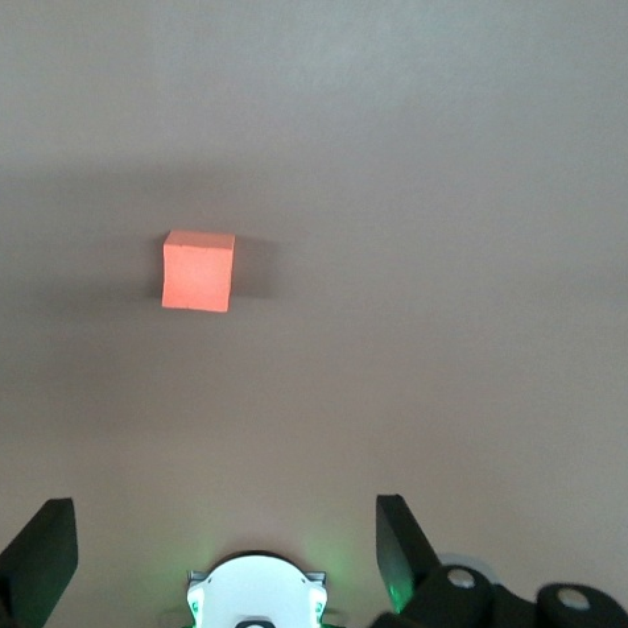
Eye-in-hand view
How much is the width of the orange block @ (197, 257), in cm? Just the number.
5.9
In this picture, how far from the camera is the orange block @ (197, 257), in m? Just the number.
0.447
